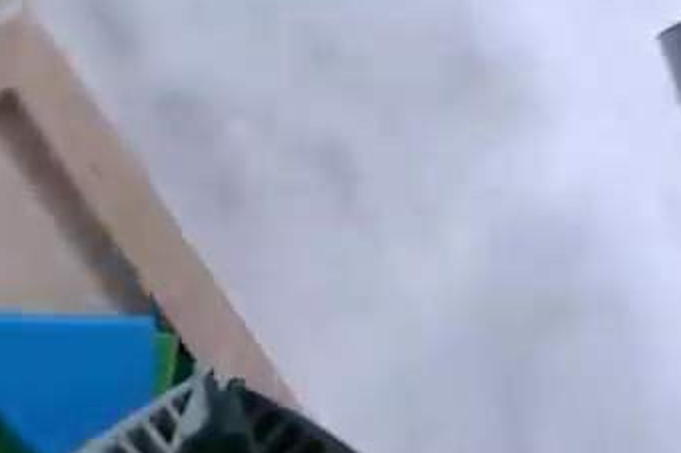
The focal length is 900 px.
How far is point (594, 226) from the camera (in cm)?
16.6
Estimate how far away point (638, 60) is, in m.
0.176
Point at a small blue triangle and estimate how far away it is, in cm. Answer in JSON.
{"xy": [58, 376], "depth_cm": 12.4}
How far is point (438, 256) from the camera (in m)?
0.158
